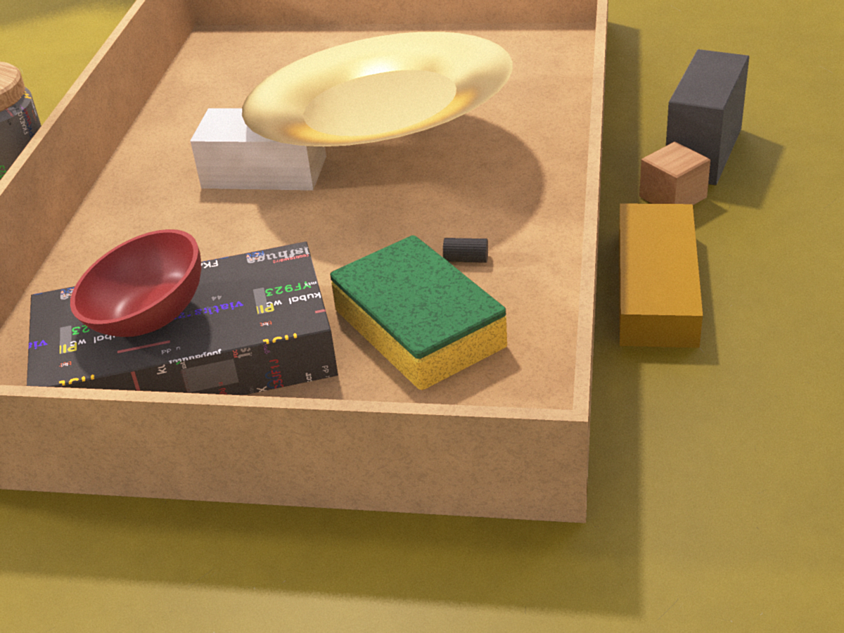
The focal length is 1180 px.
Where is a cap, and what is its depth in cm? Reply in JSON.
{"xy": [465, 250], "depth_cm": 79.5}
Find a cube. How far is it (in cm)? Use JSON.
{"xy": [674, 176], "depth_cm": 81.6}
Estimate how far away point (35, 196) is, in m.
0.829
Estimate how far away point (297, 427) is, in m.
0.609
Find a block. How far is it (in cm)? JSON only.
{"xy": [250, 157], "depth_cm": 88.0}
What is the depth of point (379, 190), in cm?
88.4
